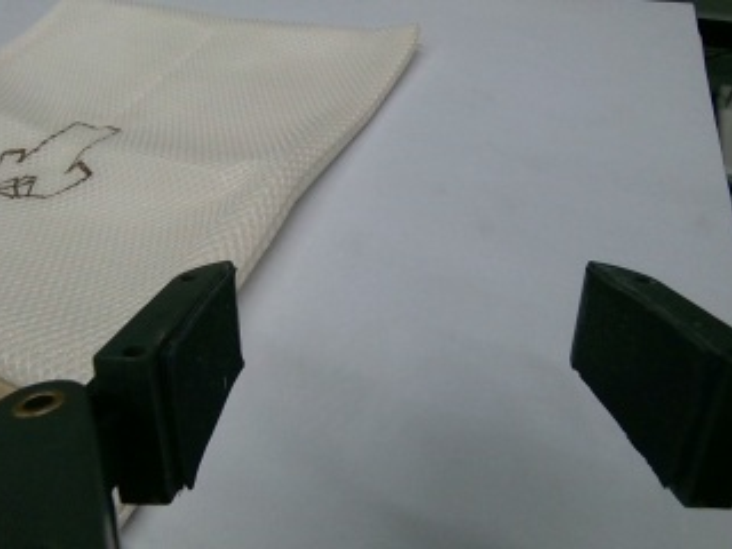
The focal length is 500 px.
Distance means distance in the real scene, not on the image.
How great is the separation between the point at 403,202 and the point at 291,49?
0.567ft

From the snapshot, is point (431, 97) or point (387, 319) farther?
point (431, 97)

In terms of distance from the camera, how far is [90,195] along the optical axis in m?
0.241

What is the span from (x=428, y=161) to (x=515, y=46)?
0.140 meters

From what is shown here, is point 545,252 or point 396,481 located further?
point 545,252

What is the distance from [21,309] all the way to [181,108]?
150 millimetres

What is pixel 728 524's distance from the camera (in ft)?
0.442

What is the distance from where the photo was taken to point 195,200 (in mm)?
236

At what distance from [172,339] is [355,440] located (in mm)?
99

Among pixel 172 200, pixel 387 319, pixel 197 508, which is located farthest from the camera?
pixel 172 200

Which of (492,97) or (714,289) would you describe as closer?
(714,289)

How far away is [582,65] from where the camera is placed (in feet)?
1.014

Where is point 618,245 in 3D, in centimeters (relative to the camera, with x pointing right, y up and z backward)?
(10.6, 1.2, -20.8)

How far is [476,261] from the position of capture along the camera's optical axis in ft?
0.672

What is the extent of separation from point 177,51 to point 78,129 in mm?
98

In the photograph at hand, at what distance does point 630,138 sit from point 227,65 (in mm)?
246

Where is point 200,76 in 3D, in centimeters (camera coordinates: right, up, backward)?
(-10.6, 12.6, -31.5)

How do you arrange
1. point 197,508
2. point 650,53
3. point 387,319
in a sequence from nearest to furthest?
point 197,508 < point 387,319 < point 650,53

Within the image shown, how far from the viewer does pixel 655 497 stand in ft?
0.470

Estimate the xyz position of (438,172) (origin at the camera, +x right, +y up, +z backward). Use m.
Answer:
(0.035, 0.050, -0.244)

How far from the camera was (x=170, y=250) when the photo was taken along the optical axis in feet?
0.706

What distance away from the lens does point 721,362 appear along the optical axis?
67 mm

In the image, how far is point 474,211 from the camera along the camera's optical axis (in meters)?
0.225
